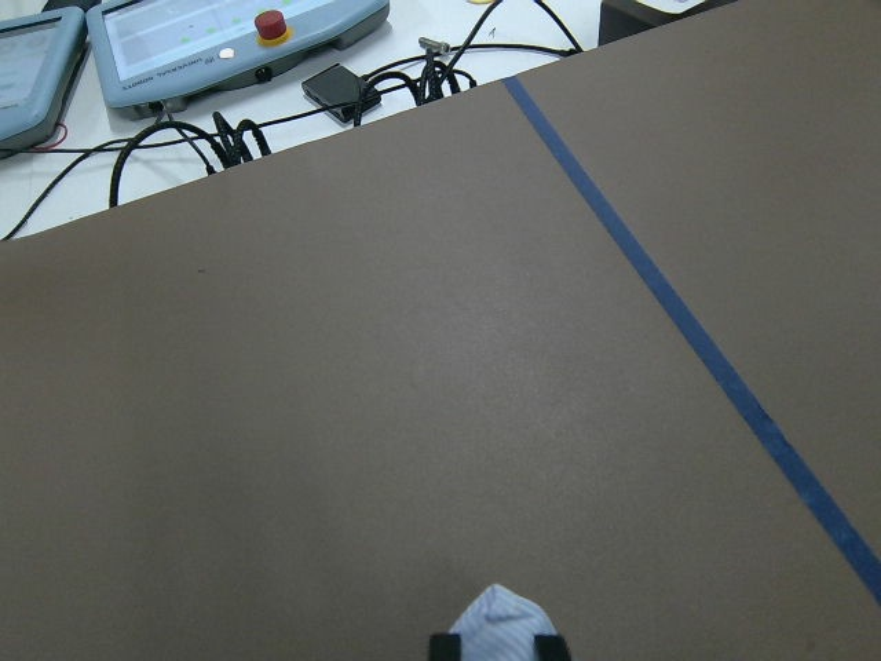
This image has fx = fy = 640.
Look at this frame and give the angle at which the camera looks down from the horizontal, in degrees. About 54°
